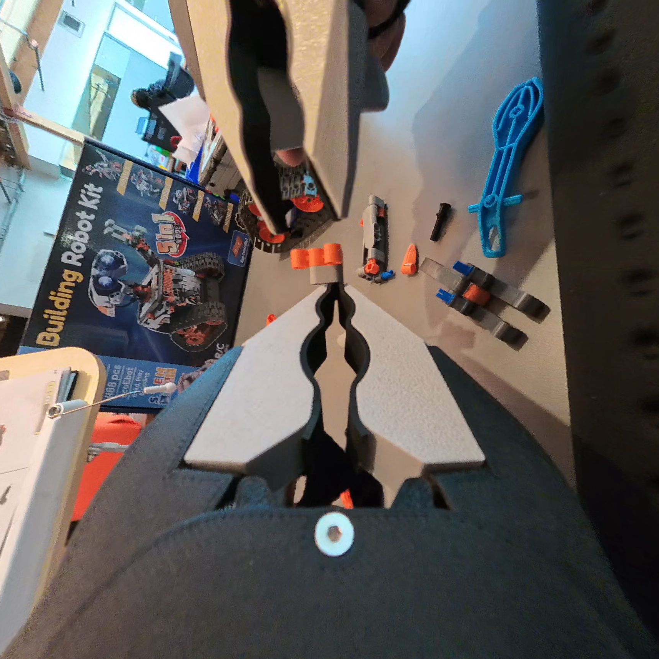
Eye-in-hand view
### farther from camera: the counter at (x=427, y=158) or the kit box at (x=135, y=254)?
My answer is the kit box.

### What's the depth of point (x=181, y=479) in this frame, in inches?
2.5 inches or so.

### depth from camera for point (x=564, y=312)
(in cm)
It's 12.5 centimetres away.

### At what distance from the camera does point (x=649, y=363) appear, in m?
It's about 0.097 metres away.

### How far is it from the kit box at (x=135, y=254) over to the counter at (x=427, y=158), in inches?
I'd say 14.6 inches.

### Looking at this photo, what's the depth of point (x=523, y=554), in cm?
4.7 centimetres.

